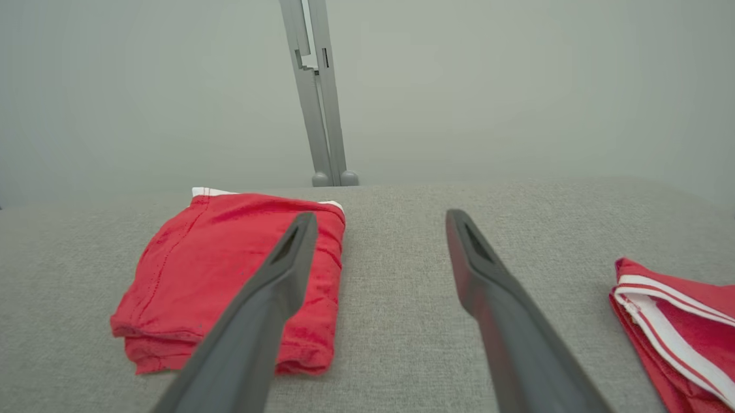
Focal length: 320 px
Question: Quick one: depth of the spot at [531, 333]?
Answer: 0.066 m

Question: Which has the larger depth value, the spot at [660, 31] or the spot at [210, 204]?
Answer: the spot at [660, 31]

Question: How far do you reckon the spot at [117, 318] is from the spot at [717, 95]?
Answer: 0.962 m

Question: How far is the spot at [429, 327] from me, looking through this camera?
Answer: 0.237 m

